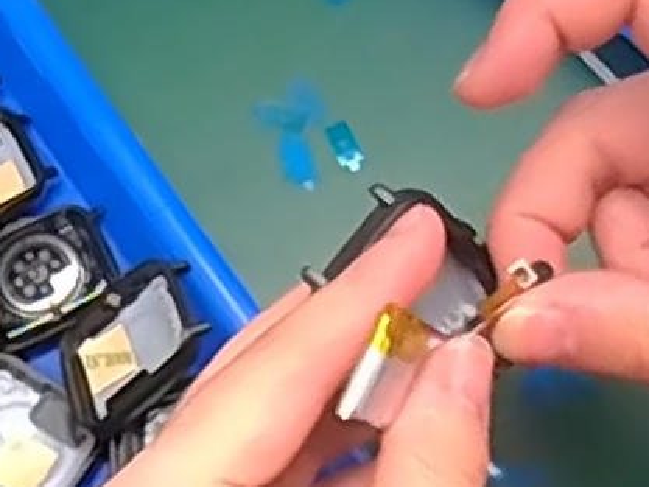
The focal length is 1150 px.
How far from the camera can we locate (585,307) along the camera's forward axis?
0.763 ft

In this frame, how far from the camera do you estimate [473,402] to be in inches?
9.03

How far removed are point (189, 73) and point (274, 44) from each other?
0.033 m

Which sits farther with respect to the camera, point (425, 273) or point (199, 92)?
point (199, 92)

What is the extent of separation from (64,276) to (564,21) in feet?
0.564

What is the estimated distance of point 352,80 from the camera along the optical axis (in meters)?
0.406

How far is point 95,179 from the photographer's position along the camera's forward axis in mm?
340

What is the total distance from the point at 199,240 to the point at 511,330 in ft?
0.376

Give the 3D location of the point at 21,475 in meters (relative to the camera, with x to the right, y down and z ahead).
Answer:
(-0.083, 0.063, 0.314)

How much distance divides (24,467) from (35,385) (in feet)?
0.074

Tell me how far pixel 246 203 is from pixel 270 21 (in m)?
0.066

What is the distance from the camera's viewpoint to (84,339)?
1.072ft

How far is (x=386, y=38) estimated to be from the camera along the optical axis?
1.315 feet

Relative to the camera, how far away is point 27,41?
34.4cm

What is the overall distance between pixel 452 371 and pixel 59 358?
0.449 feet

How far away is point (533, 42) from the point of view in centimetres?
22.2

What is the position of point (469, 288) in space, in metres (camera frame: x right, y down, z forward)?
(0.032, 0.010, 0.261)

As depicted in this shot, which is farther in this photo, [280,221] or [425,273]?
[280,221]

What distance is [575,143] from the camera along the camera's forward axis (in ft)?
0.802

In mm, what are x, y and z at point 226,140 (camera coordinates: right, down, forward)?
(-35, -37, 410)
